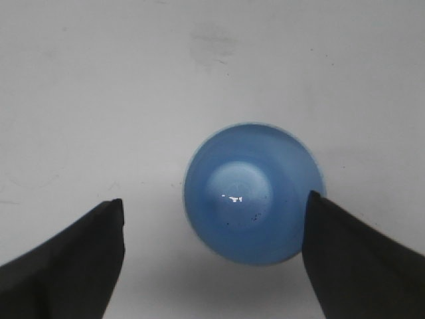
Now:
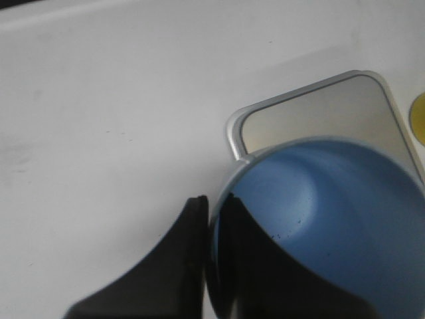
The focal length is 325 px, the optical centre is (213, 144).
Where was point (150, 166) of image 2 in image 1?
[347, 95]
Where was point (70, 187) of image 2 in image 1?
[262, 91]
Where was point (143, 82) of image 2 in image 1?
[359, 10]
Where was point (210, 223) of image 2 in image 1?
on the gripper
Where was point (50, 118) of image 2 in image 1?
[259, 20]
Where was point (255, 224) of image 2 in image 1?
on the gripper
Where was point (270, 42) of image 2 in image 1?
out of view
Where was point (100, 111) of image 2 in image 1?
[309, 27]
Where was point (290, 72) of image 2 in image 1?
out of view
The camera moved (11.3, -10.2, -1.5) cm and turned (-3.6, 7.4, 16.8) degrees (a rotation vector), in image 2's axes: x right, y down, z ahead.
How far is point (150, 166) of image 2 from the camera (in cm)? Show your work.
Same point in image 1: (347, 95)
Lens distortion: small
Corrected for the turn = (347, 95) rotated by (3.6, -7.4, -16.8) degrees = (280, 47)
Parallax in x = 280 − 150 = 130 px
Pixels from centre = 280 − 213 = 67 px
Depth = (focal length × move right − pixels from centre × move ahead) / parallax = (325 × 11.3 − 67 × (-1.5)) / 130 = (3672.5 − (-100.5)) / 130 = 3773 / 130 = 29.0 cm
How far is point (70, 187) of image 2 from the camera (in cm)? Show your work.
Same point in image 1: (262, 91)
Lens distortion: small
Corrected for the turn = (262, 91) rotated by (3.6, -7.4, -16.8) degrees = (200, 65)
Parallax in x = 200 − 70 = 130 px
Pixels from centre = 200 − 213 = -13 px
Depth = (focal length × move right − pixels from centre × move ahead) / parallax = (325 × 11.3 − (-13) × (-1.5)) / 130 = (3672.5 − 19.5) / 130 = 3653 / 130 = 28.1 cm
